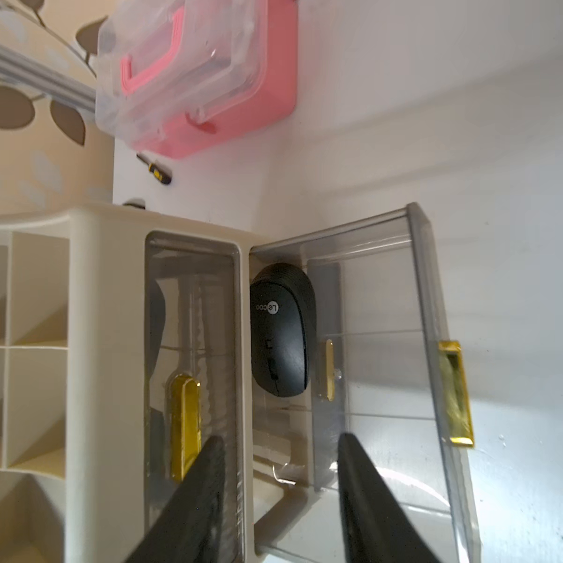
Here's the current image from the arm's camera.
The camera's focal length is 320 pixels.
The approach-axis offset between the TCP and the pink toolbox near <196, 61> is 30.0 cm.
Moving straight along its axis, the tool tip reaches the level of the beige organiser near <80, 306> after 4.8 cm.
Relative to my fingers, the pink toolbox is on my left.
With respect to the fingers, the beige organiser near <80, 306> is located on the left.
Ignoring sideways offset, the black mouse near <284, 378> is ahead of the fingertips along the gripper's axis by 12.0 cm.
